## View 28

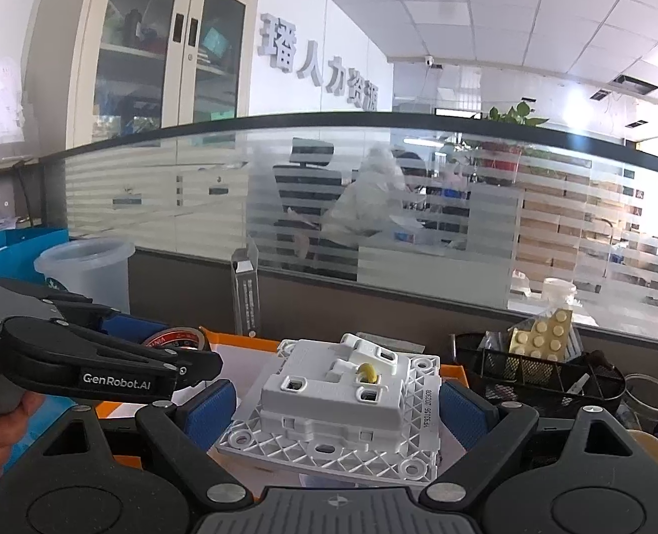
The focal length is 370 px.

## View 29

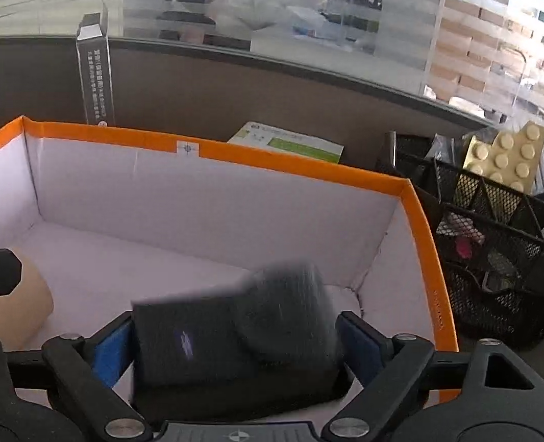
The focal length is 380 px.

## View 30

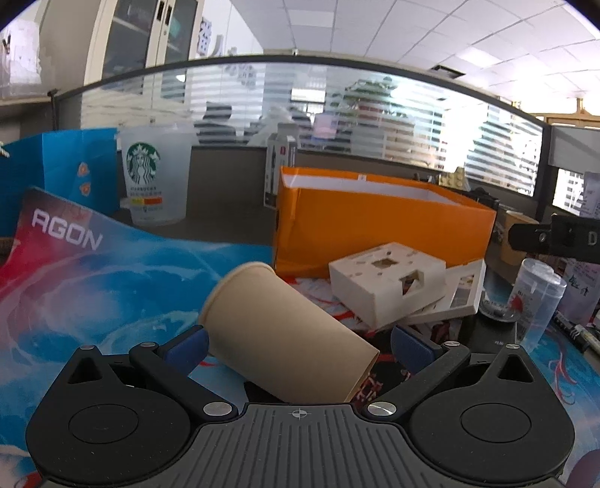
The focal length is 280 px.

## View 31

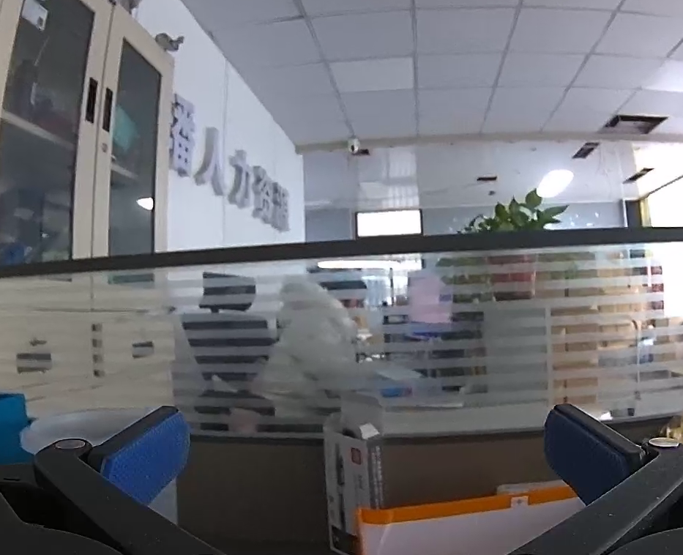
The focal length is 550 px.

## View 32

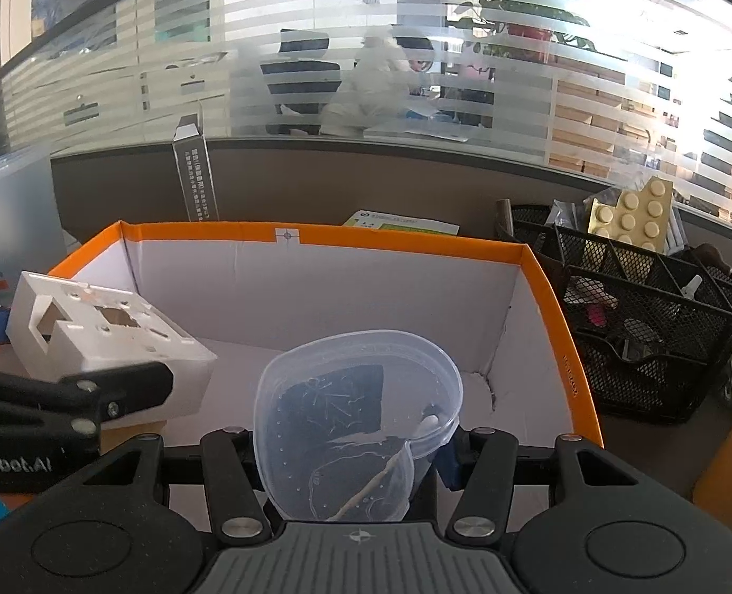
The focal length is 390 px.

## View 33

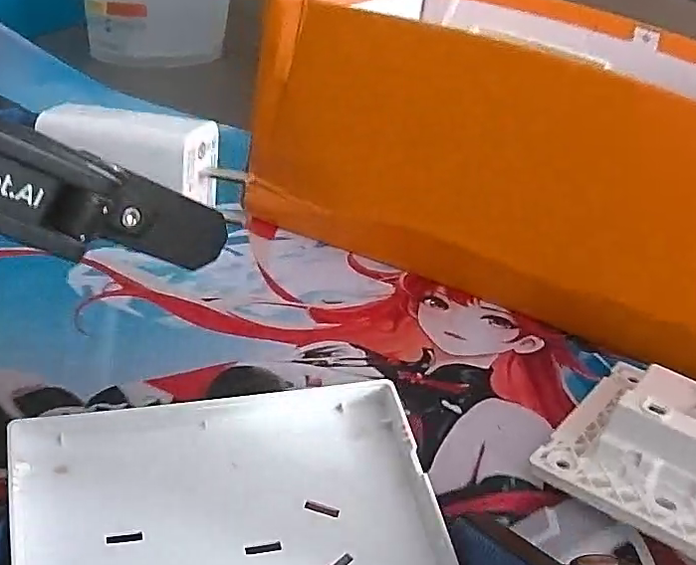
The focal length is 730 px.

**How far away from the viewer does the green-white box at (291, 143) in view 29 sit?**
31.8 centimetres

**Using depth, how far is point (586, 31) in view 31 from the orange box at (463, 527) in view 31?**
328.4 centimetres

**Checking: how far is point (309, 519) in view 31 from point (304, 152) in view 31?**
469.4 centimetres

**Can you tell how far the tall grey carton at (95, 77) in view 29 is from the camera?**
29.2 centimetres

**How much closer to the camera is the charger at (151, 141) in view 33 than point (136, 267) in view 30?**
10.8 centimetres

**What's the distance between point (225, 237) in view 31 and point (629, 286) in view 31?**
285.4 centimetres

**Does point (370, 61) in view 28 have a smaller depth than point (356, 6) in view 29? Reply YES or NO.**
NO

